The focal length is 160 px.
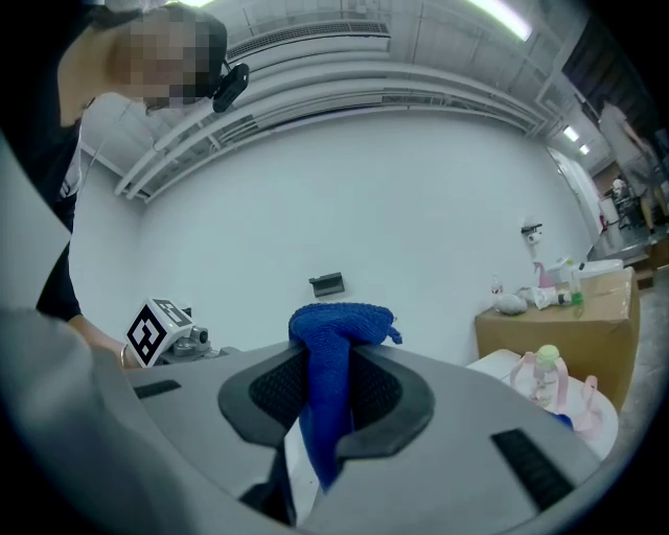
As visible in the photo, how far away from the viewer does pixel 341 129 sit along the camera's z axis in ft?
3.86

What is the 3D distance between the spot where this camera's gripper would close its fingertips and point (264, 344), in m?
0.94

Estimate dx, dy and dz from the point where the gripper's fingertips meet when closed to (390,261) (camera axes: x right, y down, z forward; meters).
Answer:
(0.344, -0.067, 0.768)

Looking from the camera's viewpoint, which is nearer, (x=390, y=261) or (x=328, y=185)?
(x=390, y=261)

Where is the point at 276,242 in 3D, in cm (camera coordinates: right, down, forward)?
(-35.5, -13.6, 98.0)

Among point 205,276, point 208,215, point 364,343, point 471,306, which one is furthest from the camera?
point 208,215

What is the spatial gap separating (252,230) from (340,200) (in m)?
0.64

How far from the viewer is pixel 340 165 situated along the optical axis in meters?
1.07

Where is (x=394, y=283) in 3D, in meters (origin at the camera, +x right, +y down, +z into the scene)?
(0.352, 0.110, 0.844)

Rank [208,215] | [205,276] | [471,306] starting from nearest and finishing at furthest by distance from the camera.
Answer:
[471,306] < [205,276] < [208,215]

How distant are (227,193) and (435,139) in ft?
6.34

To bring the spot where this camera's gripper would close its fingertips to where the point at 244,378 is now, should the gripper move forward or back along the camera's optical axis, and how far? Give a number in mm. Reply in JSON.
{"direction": "back", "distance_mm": 52}

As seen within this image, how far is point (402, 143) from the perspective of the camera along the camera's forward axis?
108.6cm

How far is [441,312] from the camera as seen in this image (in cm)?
77.5

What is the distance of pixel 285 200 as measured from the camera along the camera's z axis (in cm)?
105.0

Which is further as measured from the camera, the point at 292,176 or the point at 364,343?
the point at 292,176

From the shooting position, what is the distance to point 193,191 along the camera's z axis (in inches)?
48.09

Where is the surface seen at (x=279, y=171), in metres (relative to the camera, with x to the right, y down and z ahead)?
(-0.414, -0.735, 1.120)

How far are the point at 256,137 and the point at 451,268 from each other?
188.9cm

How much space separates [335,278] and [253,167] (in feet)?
3.96

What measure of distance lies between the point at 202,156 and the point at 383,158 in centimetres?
198.9

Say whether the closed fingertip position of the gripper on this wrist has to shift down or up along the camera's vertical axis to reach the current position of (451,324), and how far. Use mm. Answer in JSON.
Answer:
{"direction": "down", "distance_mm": 296}

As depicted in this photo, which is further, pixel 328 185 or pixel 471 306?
pixel 328 185

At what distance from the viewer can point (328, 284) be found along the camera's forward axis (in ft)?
2.68

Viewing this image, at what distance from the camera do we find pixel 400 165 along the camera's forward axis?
1033 millimetres

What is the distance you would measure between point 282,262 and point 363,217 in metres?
0.57

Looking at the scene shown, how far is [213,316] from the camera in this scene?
3.007 ft
